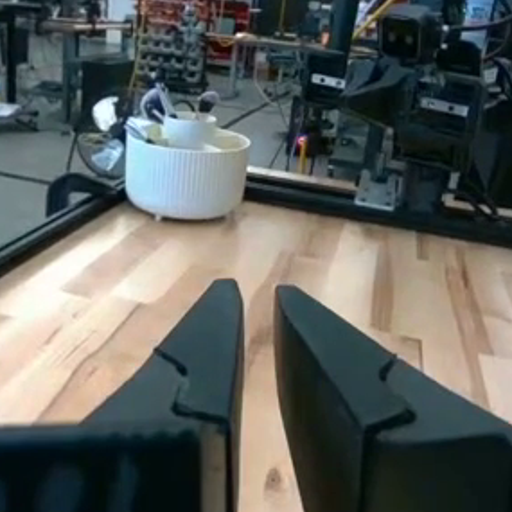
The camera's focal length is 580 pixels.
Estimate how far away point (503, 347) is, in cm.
38.0
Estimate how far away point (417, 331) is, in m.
0.388
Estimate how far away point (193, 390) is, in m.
0.066
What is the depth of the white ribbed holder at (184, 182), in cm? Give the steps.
True span ≈ 10.8 cm
Opposite edges: (126, 175), (245, 175)
Span in the image = 245 − 126 = 119 px
Depth = focal length × true span / span in the image = 580 × 10.8 / 119 = 52.6 cm
